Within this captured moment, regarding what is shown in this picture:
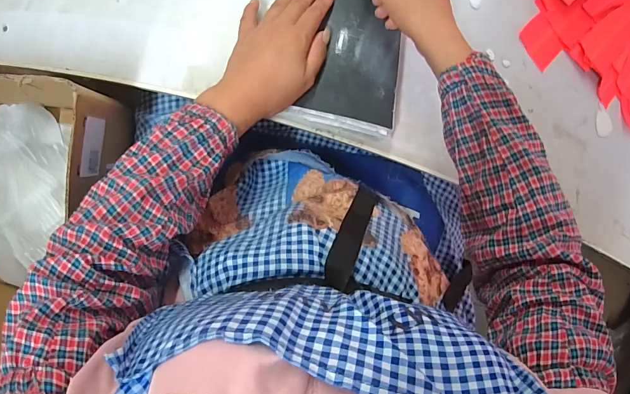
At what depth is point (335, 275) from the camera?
310 mm

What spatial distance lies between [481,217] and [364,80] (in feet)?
0.598

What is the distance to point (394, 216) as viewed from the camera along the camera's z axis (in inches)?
17.75

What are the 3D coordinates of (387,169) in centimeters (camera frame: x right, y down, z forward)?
(9.4, -3.7, 50.6)

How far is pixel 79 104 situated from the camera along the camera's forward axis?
309mm

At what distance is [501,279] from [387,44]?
0.261 m

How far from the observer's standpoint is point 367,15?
0.385 meters

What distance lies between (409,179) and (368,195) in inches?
4.10

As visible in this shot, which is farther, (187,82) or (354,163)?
(354,163)

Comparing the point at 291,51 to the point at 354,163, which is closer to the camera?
the point at 291,51

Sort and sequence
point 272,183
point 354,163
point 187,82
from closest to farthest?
point 187,82, point 272,183, point 354,163

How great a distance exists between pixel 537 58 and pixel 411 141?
0.237 m

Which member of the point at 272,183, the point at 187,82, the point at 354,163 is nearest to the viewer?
the point at 187,82

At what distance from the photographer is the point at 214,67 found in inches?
16.02

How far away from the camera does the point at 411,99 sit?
437 millimetres

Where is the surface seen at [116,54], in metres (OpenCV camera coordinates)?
(-0.222, -0.172, 0.388)

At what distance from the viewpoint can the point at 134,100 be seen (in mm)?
464

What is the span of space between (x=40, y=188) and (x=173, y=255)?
1.293 feet

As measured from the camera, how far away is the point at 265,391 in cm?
16.5

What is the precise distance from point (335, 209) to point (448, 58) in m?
0.186

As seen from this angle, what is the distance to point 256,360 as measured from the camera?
0.169 meters

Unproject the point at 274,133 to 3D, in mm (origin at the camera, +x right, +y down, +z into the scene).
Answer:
(-56, -90, 542)
